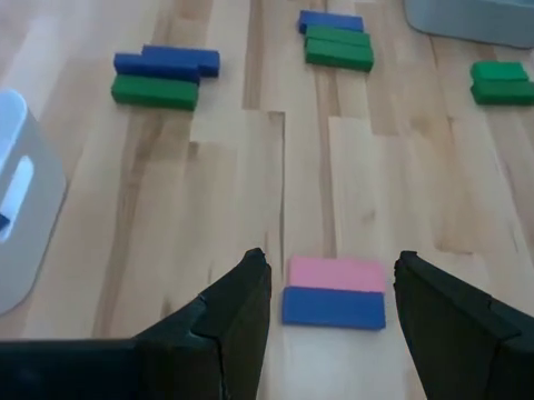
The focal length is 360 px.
Operator: If the image were spun a whole turn in its own plane, would the green block @ 138,90 lie to the left or right of the dark blue block @ 340,309?
1: left
2: right
Robot: 1: left
Operator: If air were blown at the grey bin @ 512,22 from the photo's middle outward, which way would the grey bin @ 512,22 be pushed, left or right?
1: right
2: left
Robot: 1: right
Operator: If the picture were flipped upside down, would the dark blue block @ 340,309 be above the green block @ 138,90?
1: no
2: yes
Robot: 2: yes
Operator: If the picture were reflected across its vertical centre line, is the pink block @ 344,273 then to the left or right of the green block @ 138,90?
1: left
2: right
Robot: 1: left
Operator: Of the two sideways gaps around the grey bin @ 512,22, is the gap to the left border the smaller one?
1: yes
2: no
Robot: 2: no
